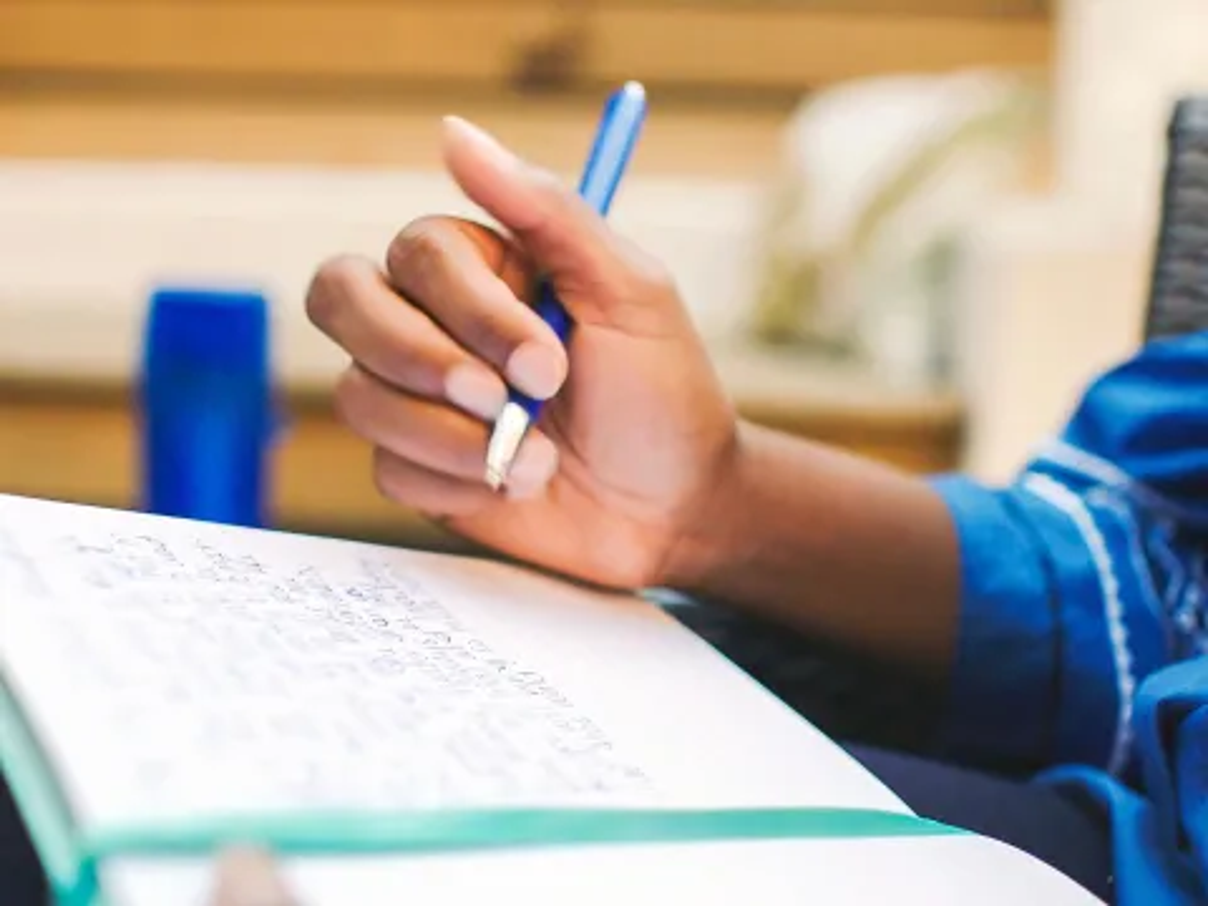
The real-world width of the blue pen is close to 13 millimeters.
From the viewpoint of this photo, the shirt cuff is 929 millimeters away.
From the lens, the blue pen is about 870 millimeters away.
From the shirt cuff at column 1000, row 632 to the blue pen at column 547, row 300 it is 198 millimeters.
